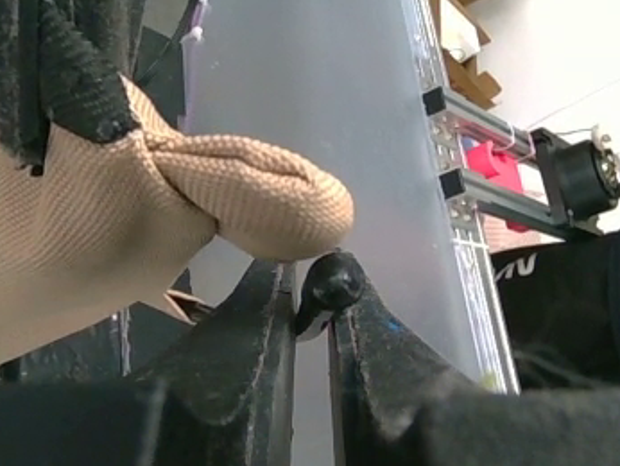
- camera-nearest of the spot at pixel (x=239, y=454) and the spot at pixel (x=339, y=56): the spot at pixel (x=239, y=454)
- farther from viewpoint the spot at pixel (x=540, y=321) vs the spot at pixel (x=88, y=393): the spot at pixel (x=540, y=321)
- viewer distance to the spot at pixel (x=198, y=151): 8.1 cm
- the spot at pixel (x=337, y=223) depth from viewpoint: 9.0 cm
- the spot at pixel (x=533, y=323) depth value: 104.9 cm
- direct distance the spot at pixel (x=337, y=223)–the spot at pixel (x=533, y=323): 102.3 cm
